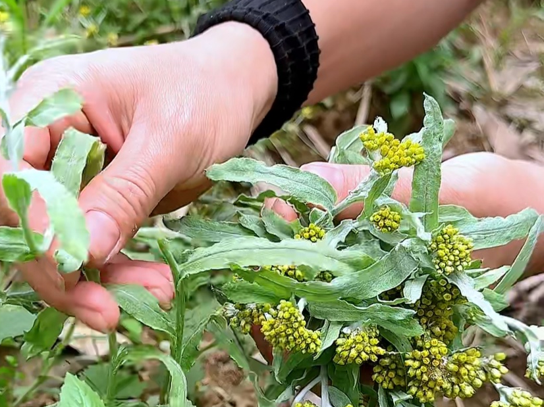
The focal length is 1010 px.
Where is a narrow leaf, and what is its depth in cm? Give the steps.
Location: (429, 166)
Edges: (426, 230), (435, 100)
Span in the image = √((435 - 426)² + (230 - 100)²) = 130 px
Actual span ≈ 5.1 cm
Distance = focal length × actual span / span in the image = 1010 × 5.1 / 130 = 39.6 cm
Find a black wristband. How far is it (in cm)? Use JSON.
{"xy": [282, 42], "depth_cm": 56.2}
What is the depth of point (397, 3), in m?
0.621
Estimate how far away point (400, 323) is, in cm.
38.6
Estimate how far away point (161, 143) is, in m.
0.446
